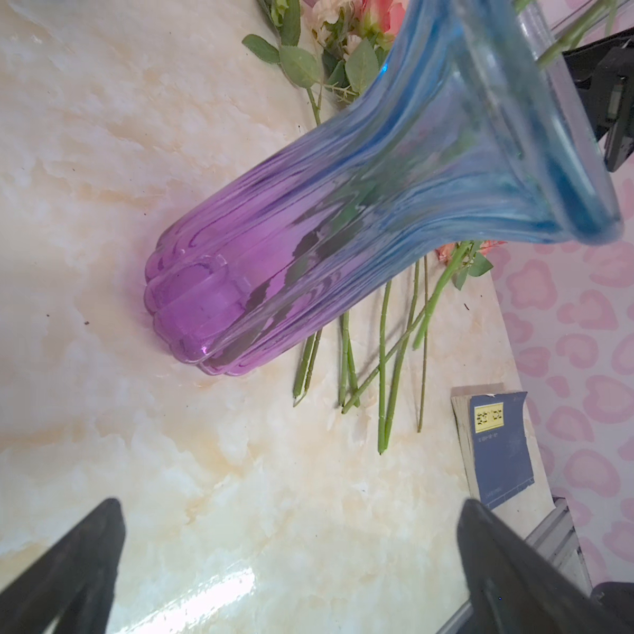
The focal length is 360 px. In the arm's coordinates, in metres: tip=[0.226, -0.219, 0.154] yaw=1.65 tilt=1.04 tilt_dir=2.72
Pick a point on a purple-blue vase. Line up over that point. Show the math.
Purple-blue vase: pixel (460, 152)
Spot straight below the gripper: (116, 498)
Gap right in the image ≈ 0.015 m
Gap up in the image ≈ 0.084 m
Image right, in the arm's axes = (cos(yaw), sin(yaw)) = (cos(1.65), sin(1.65)) = (-0.079, 0.997)
Image up, in the arm's axes = (-sin(yaw), cos(yaw)) = (-0.997, -0.079)
Move = gap right · image right + gap up · image up = 0.015 · (-0.079, 0.997) + 0.084 · (-0.997, -0.079) = (-0.085, 0.008) m
Target = tip + move = (0.226, -0.219) + (-0.085, 0.008) = (0.141, -0.211) m
Length of the move = √((-0.085)² + 0.008²) = 0.085 m
Lined up before the move (within 0.02 m)? 0.085 ≥ 0.02, so no
